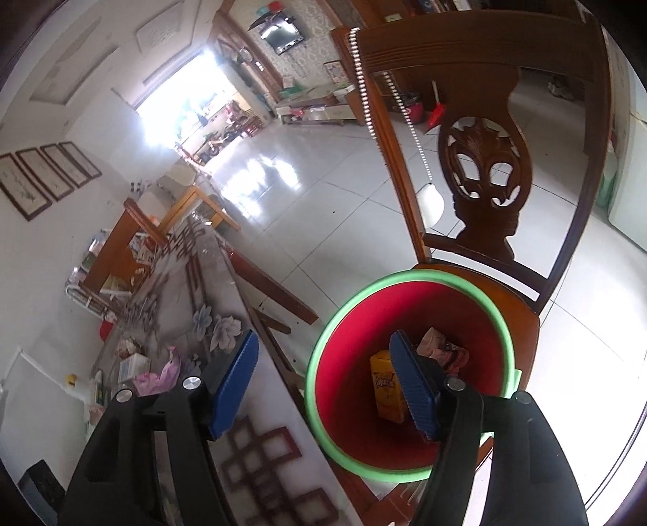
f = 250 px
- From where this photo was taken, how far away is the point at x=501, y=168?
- It's 29.5 centimetres away.
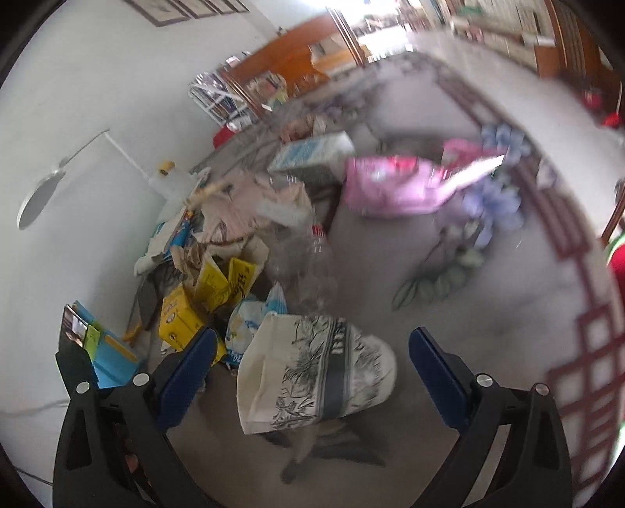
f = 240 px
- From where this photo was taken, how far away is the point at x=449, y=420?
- It's 6.2 centimetres away.
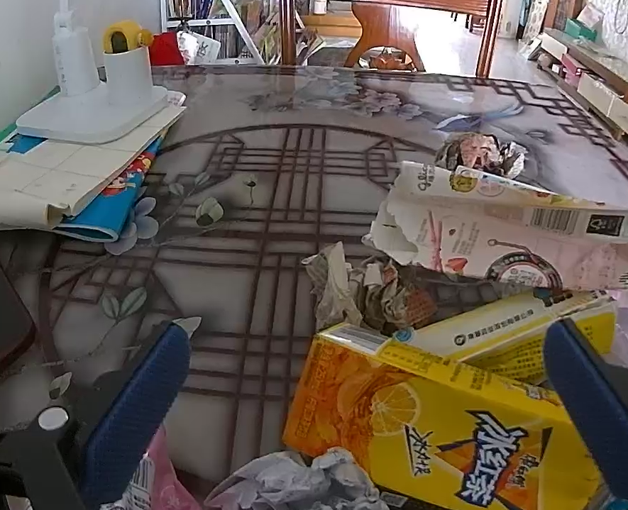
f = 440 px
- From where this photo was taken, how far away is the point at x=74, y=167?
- It's 38.6 centimetres away.
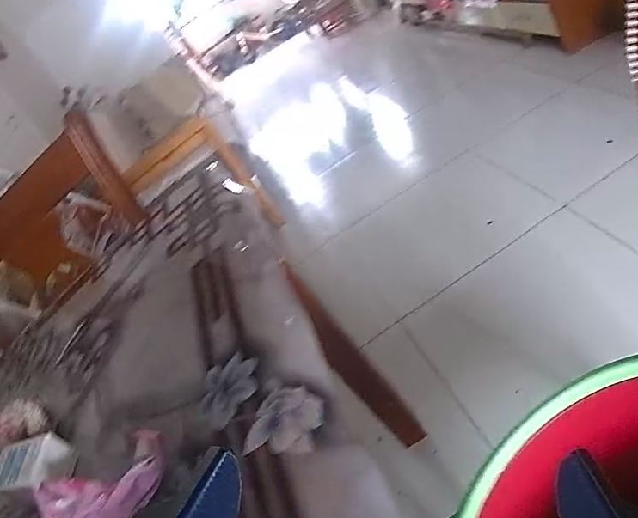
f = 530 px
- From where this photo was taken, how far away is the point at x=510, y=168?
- It's 172.3 centimetres away.
